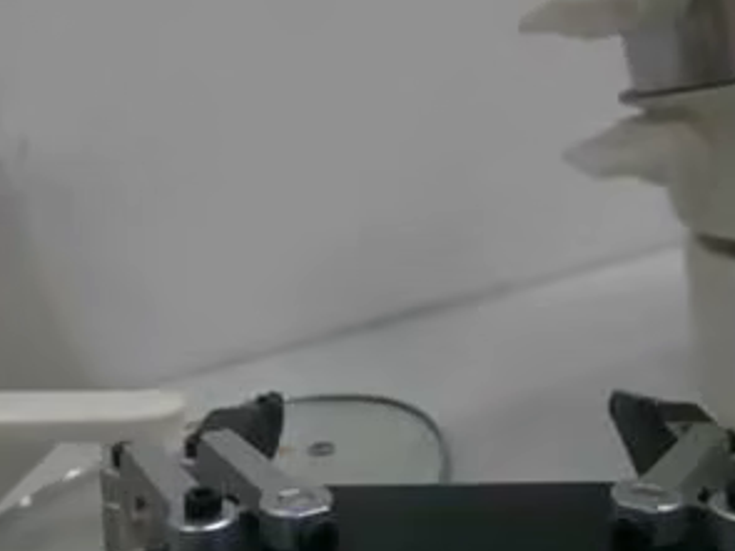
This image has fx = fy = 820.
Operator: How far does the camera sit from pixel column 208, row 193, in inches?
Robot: 27.4 inches
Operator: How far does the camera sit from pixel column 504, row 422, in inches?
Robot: 17.6 inches
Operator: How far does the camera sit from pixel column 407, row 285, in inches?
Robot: 27.9 inches
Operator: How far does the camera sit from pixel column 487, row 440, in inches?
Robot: 17.1 inches
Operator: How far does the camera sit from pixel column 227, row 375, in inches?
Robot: 27.5 inches
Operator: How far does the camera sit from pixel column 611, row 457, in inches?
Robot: 14.9 inches
